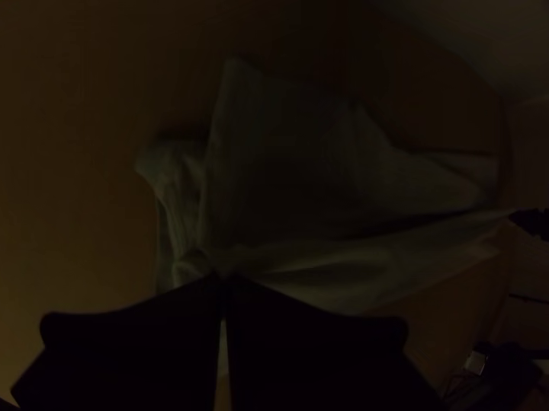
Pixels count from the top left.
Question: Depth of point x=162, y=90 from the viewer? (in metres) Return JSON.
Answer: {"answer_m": 0.190}

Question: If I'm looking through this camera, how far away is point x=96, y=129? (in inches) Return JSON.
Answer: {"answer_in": 6.6}

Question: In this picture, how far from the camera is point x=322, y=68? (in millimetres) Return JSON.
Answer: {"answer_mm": 251}

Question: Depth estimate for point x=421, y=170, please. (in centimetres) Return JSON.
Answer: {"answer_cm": 25.1}

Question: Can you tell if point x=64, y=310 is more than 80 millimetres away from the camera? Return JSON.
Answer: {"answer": true}

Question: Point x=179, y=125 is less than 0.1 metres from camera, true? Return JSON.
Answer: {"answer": false}

